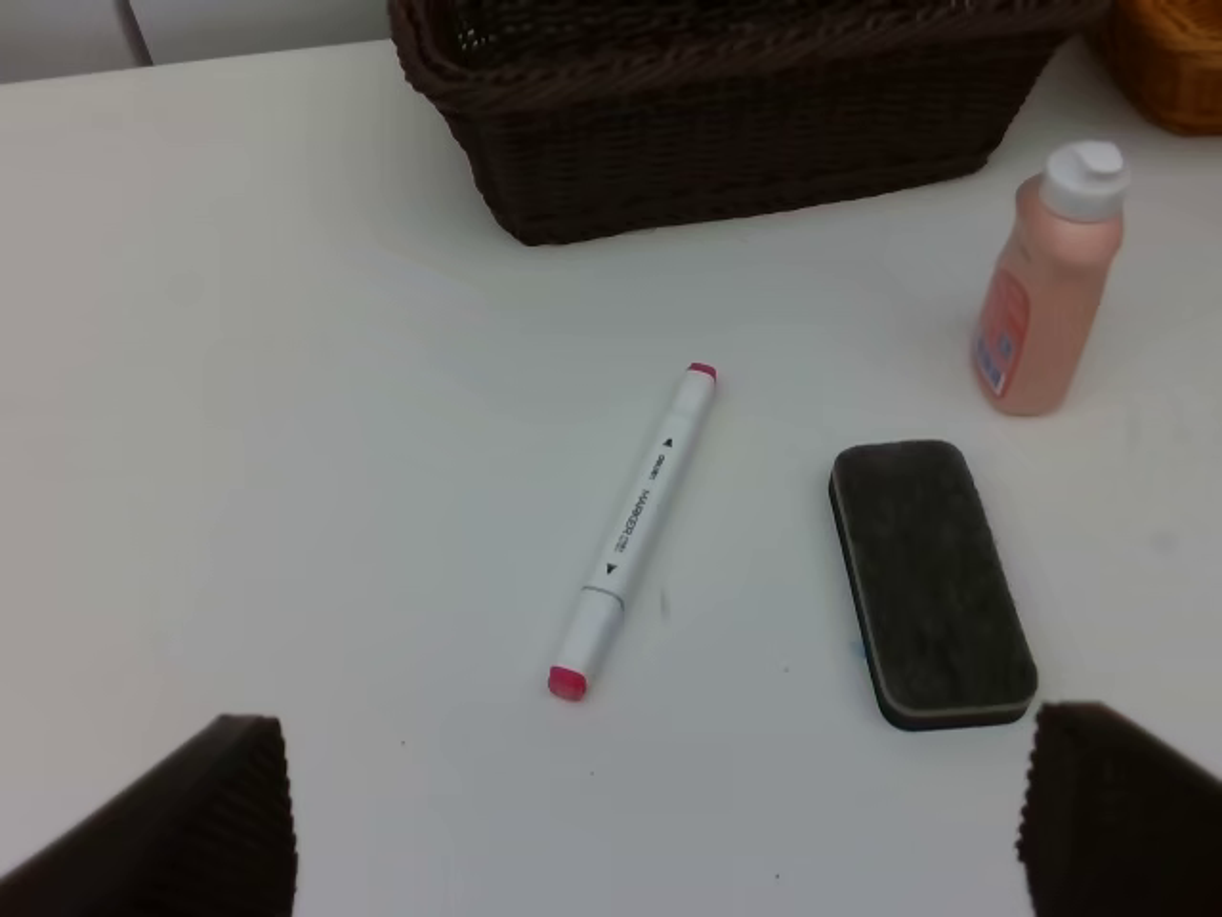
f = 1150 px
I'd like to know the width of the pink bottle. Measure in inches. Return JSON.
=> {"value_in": 1.5}
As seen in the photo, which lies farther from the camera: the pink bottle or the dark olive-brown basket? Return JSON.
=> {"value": "dark olive-brown basket"}
